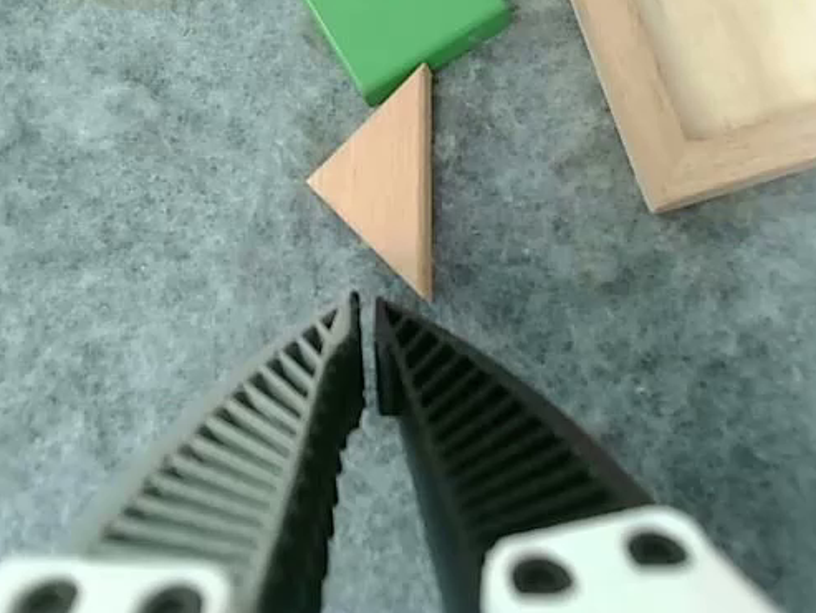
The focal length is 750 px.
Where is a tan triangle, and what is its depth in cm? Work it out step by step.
Pixel: (373, 181)
Opposite edges: (308, 182), (431, 182)
Apparent size = 431 - 308 = 123 px
True size ~ 2.5 cm
Depth = focal length * true size / apparent size = 750 * 2.5 / 123 = 15.2 cm
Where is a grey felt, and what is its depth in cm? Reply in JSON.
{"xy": [120, 231], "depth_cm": 16.0}
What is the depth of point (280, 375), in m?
0.11
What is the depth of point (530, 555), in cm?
7.2
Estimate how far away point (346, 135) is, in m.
0.16
